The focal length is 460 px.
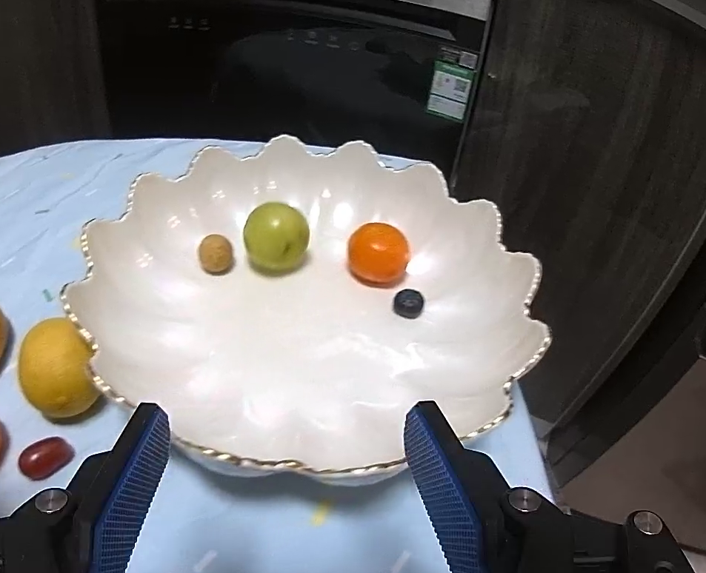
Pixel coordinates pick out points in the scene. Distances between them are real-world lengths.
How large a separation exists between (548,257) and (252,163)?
0.403 m

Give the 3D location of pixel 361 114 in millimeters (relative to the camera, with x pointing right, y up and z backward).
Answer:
(14, 213, -539)

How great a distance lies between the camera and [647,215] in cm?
46.5

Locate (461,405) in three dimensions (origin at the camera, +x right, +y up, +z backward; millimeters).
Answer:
(60, -64, -238)

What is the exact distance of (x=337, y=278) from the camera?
336 mm

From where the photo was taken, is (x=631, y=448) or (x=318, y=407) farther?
(x=631, y=448)

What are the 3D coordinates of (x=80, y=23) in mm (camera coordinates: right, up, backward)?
(-431, 443, -560)

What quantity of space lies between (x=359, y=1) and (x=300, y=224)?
1.010 feet

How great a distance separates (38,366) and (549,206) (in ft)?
1.765

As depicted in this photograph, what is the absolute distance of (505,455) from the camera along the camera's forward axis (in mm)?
247

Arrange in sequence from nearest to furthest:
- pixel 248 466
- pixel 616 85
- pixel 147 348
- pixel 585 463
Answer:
pixel 248 466 → pixel 147 348 → pixel 616 85 → pixel 585 463

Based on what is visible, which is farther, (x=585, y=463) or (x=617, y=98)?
(x=585, y=463)

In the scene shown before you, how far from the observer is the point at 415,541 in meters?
0.208

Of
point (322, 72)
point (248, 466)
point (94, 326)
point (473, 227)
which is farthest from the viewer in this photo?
point (322, 72)

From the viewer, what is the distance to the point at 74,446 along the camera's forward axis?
21.2 centimetres

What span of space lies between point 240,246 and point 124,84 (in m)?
0.507

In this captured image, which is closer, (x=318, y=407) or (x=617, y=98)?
(x=318, y=407)

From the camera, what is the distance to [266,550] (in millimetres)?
195

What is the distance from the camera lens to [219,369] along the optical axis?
10.28 inches

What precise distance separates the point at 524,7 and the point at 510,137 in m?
0.152

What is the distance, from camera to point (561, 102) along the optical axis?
1.430 feet

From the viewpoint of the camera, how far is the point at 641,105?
0.395m

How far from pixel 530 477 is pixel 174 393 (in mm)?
210
